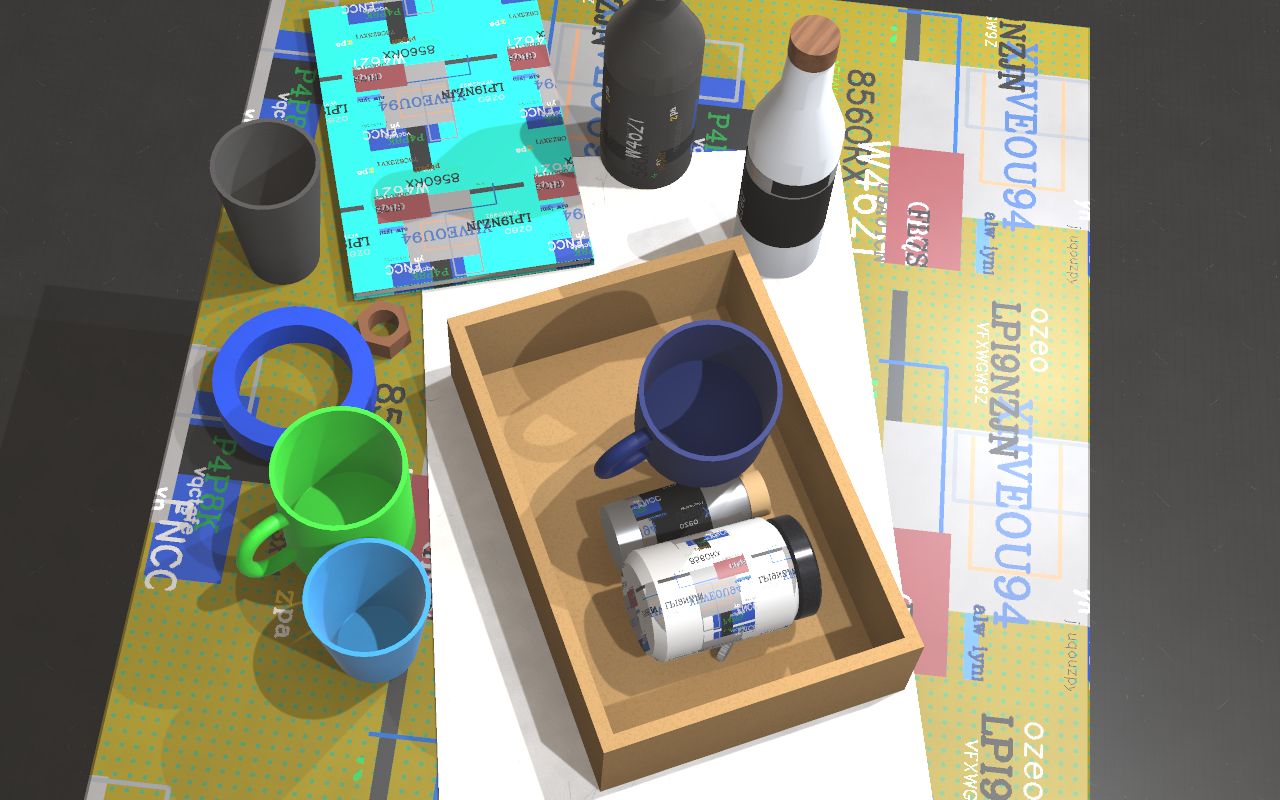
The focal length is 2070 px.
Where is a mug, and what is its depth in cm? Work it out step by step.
Location: (333, 489)
Opposite edges: (309, 413), (327, 551)
Size in pixels = sqrt((327 - 309)^2 + (551 - 413)^2) = 139 px
Actual size: about 8.6 cm
Depth = focal length * actual size / size in pixels = 2070 * 8.6 / 139 = 128.1 cm
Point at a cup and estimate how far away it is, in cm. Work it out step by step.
Location: (271, 178)
Opposite edges: (222, 201), (319, 201)
Size in pixels = 319 - 222 = 97 px
Actual size: about 6.2 cm
Depth = focal length * actual size / size in pixels = 2070 * 6.2 / 97 = 132.3 cm
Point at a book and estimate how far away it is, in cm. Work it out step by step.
Location: (447, 144)
Opposite edges: (332, 156), (563, 119)
Size in pixels = sqrt((563 - 332)^2 + (156 - 119)^2) = 234 px
Actual size: about 16.4 cm
Depth = focal length * actual size / size in pixels = 2070 * 16.4 / 234 = 145.1 cm
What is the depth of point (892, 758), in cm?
126.2
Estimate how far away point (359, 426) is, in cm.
127.2
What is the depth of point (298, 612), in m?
1.290
